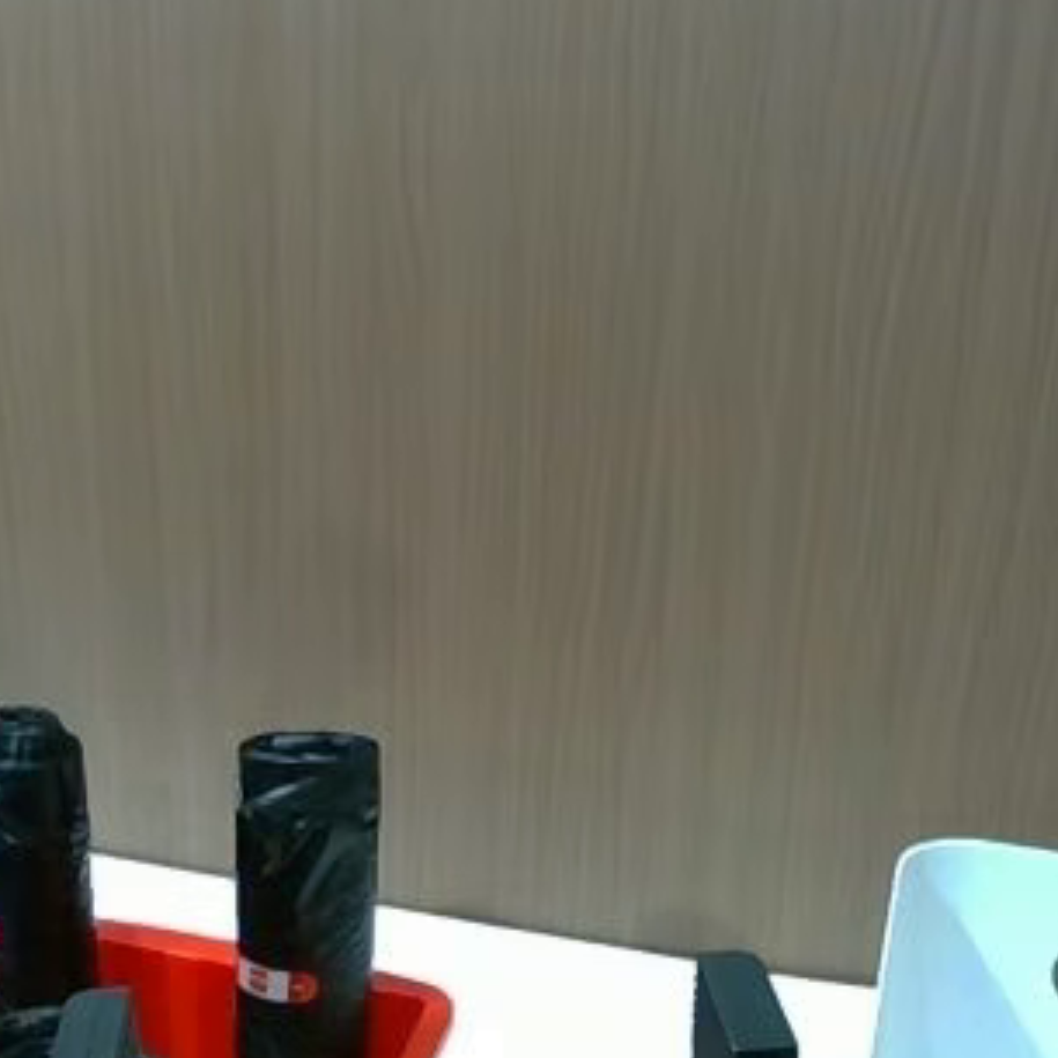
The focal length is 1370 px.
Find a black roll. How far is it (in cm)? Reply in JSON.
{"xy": [303, 782], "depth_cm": 41.9}
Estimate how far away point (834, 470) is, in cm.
53.2
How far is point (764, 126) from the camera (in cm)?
50.2
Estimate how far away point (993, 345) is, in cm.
50.0
